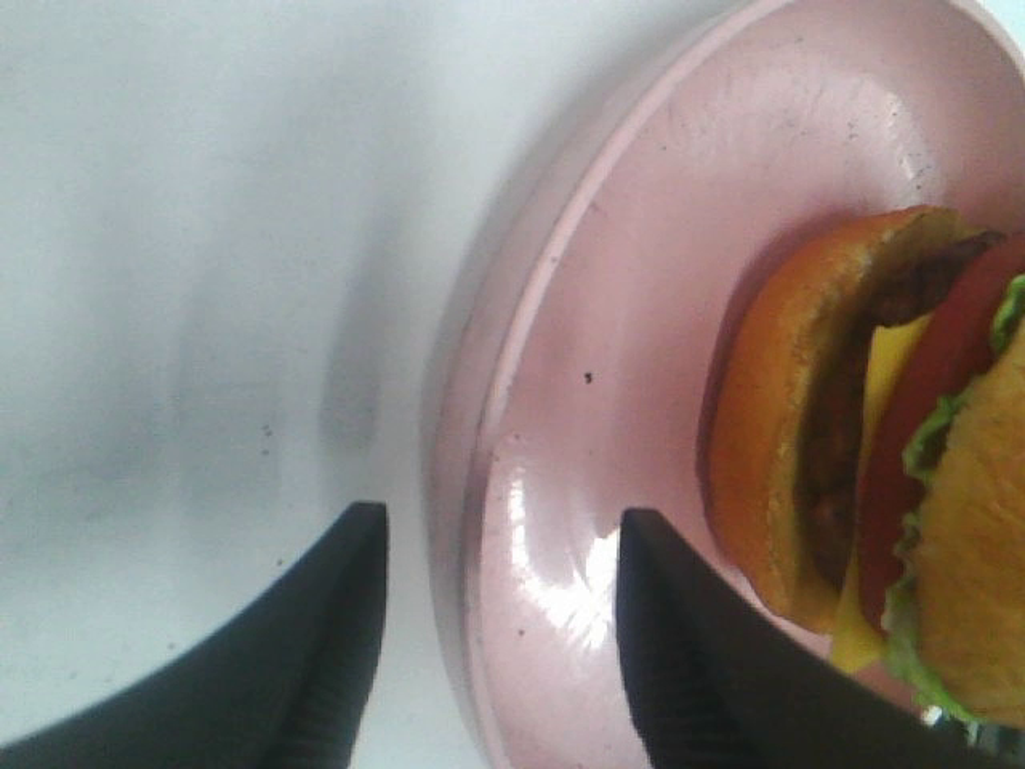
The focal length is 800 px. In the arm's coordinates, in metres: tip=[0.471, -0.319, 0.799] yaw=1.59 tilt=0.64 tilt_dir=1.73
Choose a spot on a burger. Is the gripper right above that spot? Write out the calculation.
Burger: pixel (897, 465)
Spot straight below the gripper: (403, 486)
Gap right in the picture ~ 0.071 m
Gap up in the picture ~ 0.006 m
Picture right, in the arm's axes = (cos(yaw), sin(yaw)) = (cos(1.59), sin(1.59)) = (-0.019, 1.000)
Picture up, in the arm's axes = (-sin(yaw), cos(yaw)) = (-1.000, -0.019)
Move = gap right * picture right + gap up * picture up = 0.071 * (-0.019, 1.000) + 0.006 * (-1.000, -0.019) = (-0.007, 0.071) m
Target = tip + move = (0.471, -0.319) + (-0.007, 0.071) = (0.464, -0.248) m
Distance to move = sqrt((-0.007)**2 + 0.071**2) = 0.071 m
Lined up (within 0.02 m)? 0.071 >= 0.02, so no
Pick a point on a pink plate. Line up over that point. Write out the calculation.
Pink plate: pixel (641, 273)
Spot straight below the gripper: (403, 486)
Gap right in the picture ~ 0.051 m
Gap up in the picture ~ 0.035 m
Picture right, in the arm's axes = (cos(yaw), sin(yaw)) = (cos(1.59), sin(1.59)) = (-0.019, 1.000)
Picture up, in the arm's axes = (-sin(yaw), cos(yaw)) = (-1.000, -0.019)
Move = gap right * picture right + gap up * picture up = 0.051 * (-0.019, 1.000) + 0.035 * (-1.000, -0.019) = (-0.036, 0.050) m
Target = tip + move = (0.471, -0.319) + (-0.036, 0.050) = (0.435, -0.269) m
Distance to move = sqrt((-0.036)**2 + 0.050**2) = 0.062 m
Already lined up (within 0.02 m)? 0.062 >= 0.02, so no
